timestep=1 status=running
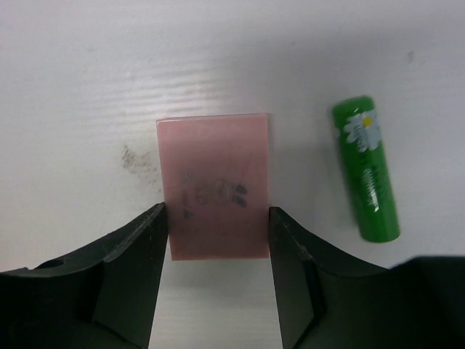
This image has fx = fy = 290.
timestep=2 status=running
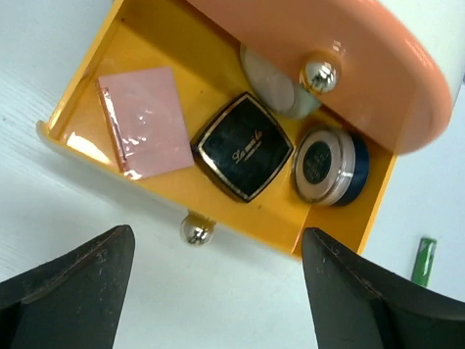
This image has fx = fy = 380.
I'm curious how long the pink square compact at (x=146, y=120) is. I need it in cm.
I'd guess 7.3 centimetres.
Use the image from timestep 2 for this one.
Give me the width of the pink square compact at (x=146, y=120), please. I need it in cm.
Close to 5.2 centimetres.
